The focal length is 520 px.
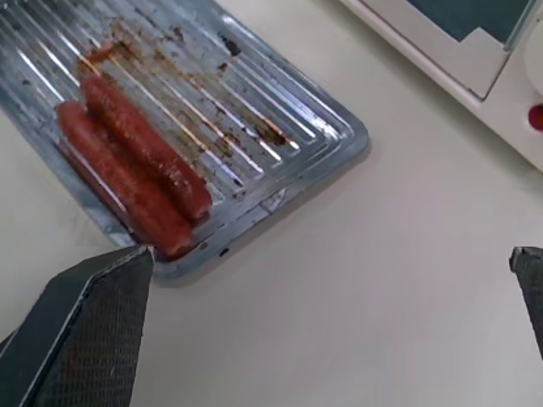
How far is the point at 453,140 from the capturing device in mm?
289

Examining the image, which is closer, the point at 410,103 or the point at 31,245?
the point at 31,245

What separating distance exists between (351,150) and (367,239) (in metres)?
0.053

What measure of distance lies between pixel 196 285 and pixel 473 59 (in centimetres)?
17.2

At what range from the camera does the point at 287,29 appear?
1.093 ft

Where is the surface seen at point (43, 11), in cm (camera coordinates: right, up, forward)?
(-13.9, 11.7, 31.3)

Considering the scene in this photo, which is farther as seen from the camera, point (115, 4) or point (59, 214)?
point (115, 4)

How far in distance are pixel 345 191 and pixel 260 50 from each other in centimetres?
10.8

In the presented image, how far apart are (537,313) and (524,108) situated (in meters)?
0.177

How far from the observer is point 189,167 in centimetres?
23.4

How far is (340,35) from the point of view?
33.4 centimetres

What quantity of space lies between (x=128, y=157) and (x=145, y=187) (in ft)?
0.065

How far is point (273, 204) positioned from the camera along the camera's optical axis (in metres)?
0.248

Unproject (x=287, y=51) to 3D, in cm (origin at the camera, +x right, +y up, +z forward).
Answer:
(1.0, 9.3, 31.9)

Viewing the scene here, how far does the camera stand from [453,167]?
27.7cm

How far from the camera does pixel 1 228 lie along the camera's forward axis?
220 mm

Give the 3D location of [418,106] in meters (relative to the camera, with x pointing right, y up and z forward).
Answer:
(0.085, 0.056, 0.303)

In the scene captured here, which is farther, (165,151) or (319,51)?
(319,51)

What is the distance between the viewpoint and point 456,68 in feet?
0.869

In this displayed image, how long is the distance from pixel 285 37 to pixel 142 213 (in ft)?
0.543

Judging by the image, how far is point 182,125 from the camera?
272 millimetres
